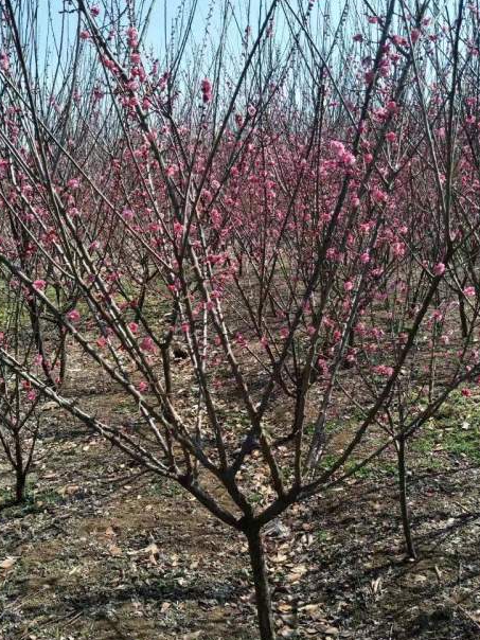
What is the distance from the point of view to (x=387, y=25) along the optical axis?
1646mm

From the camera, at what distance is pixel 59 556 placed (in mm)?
3523

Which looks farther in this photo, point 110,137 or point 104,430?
point 110,137

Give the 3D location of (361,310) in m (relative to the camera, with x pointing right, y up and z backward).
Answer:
(0.79, 0.06, -4.05)

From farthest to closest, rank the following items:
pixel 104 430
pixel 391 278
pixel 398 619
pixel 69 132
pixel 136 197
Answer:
pixel 391 278, pixel 136 197, pixel 69 132, pixel 398 619, pixel 104 430

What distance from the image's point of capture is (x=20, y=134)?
4117mm

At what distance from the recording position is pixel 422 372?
590cm

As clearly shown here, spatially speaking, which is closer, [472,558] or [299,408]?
[299,408]

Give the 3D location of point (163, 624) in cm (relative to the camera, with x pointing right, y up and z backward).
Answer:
(-37, -147, -295)

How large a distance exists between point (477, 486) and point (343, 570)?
46.3 inches

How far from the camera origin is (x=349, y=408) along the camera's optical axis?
5.32m

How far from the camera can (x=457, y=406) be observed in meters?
5.18

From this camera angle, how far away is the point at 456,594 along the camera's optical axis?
2962 millimetres

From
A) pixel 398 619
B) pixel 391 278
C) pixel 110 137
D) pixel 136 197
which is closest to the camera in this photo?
pixel 398 619

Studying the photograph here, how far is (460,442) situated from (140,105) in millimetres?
3515

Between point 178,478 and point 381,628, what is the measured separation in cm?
144

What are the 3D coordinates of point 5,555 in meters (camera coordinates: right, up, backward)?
(-1.35, -1.36, -3.55)

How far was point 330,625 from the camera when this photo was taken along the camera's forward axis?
2932 millimetres

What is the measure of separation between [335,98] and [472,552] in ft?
13.3

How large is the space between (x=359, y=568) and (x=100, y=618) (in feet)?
4.51

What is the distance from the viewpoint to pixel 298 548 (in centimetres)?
361

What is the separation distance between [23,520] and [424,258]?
3534mm

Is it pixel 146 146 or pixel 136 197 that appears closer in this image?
pixel 146 146
